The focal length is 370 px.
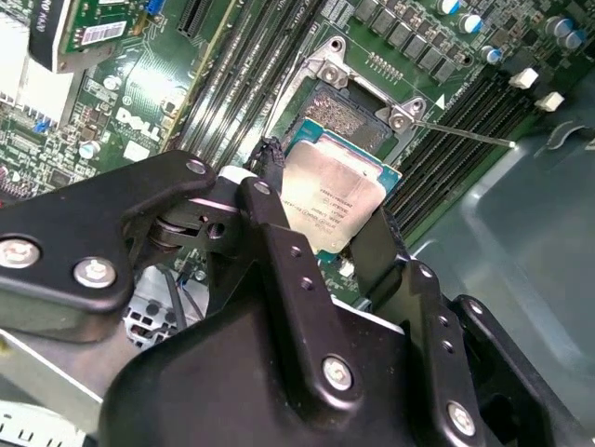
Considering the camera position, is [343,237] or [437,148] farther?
[437,148]

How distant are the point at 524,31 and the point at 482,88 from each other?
3.1 cm

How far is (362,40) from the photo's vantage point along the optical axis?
188mm

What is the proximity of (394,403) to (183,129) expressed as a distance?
0.615 feet

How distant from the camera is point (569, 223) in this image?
0.17m

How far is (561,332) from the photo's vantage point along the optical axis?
5.69 inches

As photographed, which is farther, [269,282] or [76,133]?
[76,133]

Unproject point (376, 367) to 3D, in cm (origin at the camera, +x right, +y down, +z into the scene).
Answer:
(1.7, 3.1, 7.8)

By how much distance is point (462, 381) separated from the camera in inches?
3.04

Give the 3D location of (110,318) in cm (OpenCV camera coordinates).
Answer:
(-3.1, 1.6, 6.1)

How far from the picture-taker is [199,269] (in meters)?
0.27

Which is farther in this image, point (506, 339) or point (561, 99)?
point (561, 99)

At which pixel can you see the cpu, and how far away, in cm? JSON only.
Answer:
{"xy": [334, 199], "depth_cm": 14.7}

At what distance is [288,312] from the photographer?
0.07m

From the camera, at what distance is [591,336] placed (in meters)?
0.13

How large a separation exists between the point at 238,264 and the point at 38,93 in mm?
180

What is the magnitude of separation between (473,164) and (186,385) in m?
0.21

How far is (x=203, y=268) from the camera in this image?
273 millimetres
